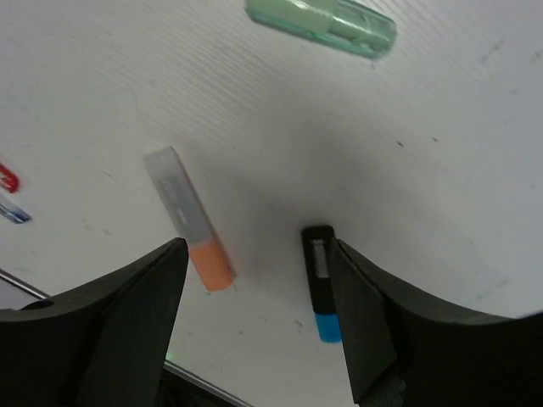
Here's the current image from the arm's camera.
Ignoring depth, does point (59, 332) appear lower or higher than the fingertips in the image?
lower
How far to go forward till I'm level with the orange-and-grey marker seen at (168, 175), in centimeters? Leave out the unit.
8.6
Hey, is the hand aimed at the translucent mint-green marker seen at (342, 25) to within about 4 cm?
no
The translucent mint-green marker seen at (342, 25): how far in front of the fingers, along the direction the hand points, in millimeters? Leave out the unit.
109
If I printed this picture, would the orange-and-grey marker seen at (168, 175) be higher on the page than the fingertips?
yes
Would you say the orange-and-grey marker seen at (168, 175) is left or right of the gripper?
left
